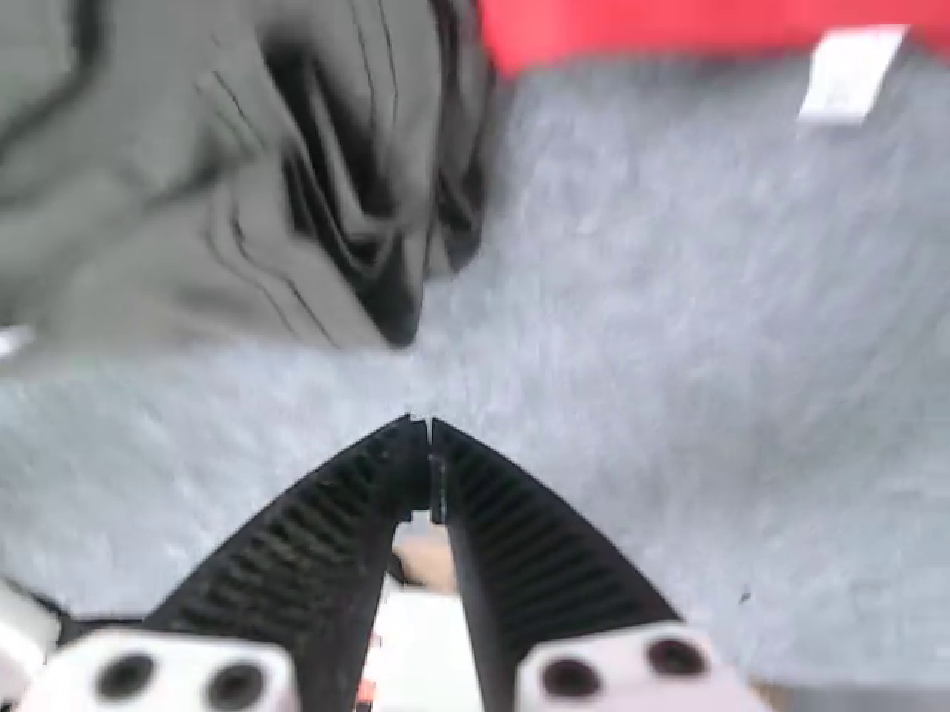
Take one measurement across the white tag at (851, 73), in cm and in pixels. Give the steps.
Physical span ≈ 1.6 cm
Edge pixels: (811, 56), (880, 86)
Span in pixels = √((880 - 811)² + (86 - 56)²) = 75 px
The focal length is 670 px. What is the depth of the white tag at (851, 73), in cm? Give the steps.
Distance = focal length · physical span / span in pixels = 670 · 1.6 / 75 = 14.3 cm
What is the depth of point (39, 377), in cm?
22.4
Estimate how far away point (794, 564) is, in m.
0.252
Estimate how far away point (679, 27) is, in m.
0.125
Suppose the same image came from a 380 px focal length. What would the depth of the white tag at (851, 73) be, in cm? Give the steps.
Distance = focal length · physical span / span in pixels = 380 · 1.6 / 75 = 8.1 cm
